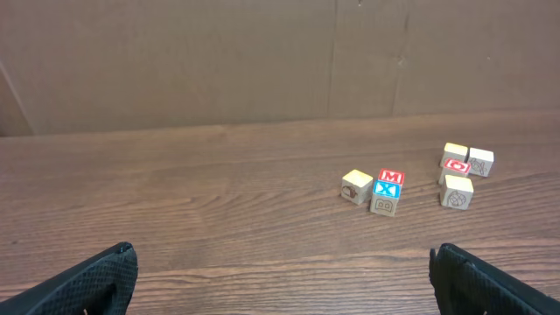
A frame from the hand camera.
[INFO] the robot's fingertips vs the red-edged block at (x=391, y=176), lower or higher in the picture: lower
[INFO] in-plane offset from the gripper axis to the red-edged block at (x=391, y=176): 14.6 centimeters right, 11.4 centimeters down
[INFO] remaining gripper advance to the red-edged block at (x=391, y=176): 25.5 centimeters
